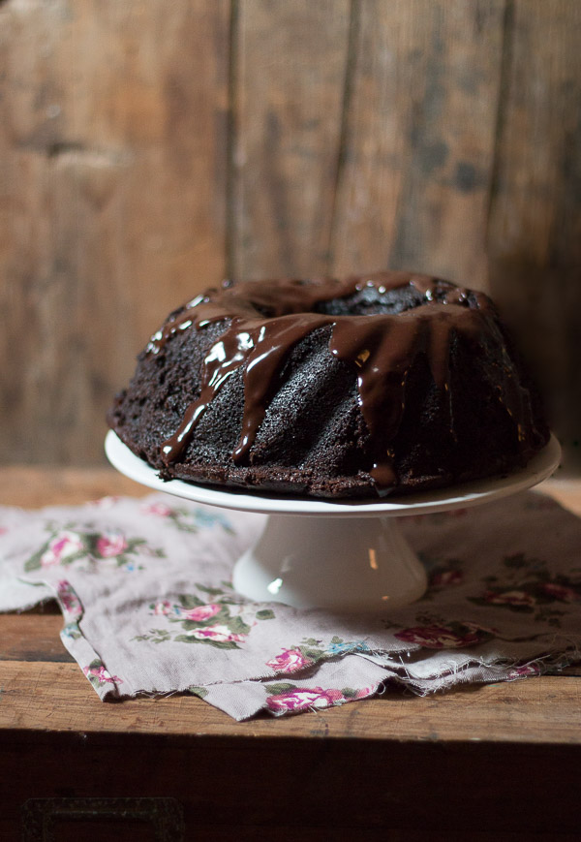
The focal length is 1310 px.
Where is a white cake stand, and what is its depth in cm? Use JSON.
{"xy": [337, 536], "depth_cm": 80.7}
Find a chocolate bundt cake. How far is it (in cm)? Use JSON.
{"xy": [332, 389], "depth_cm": 74.2}
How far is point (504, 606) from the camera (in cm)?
79.8
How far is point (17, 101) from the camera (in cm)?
105.6
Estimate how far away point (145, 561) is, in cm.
86.7
